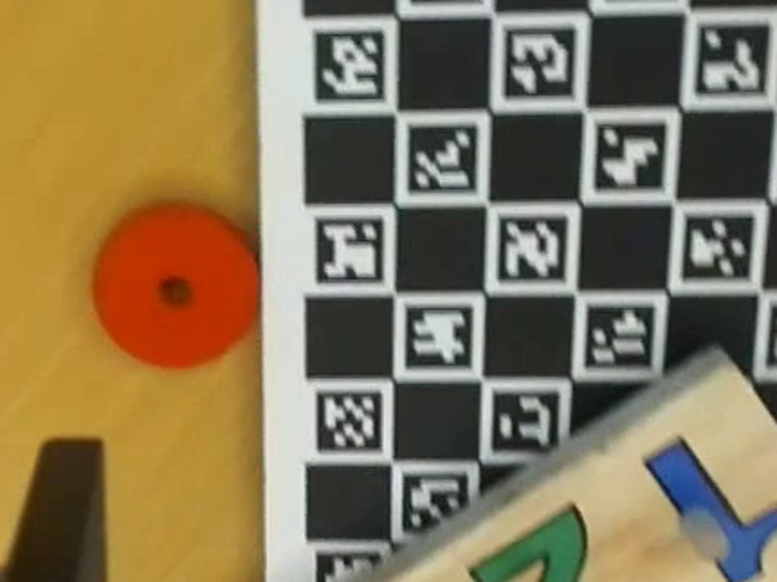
Is the orange disc at pixel (173, 258) more than 6.4 centimetres in width?
[A] No
[B] Yes
Answer: A
Estimate the distance from the camera to the wooden peg board.
[A] 29.4 centimetres
[B] 95.5 centimetres
[C] 53.0 centimetres
[D] 16.3 centimetres
Answer: A
camera to the orange disc at pixel (173, 258) distance pls
[A] 10.8 centimetres
[B] 47.8 centimetres
[C] 17.7 centimetres
[D] 29.1 centimetres
Answer: D
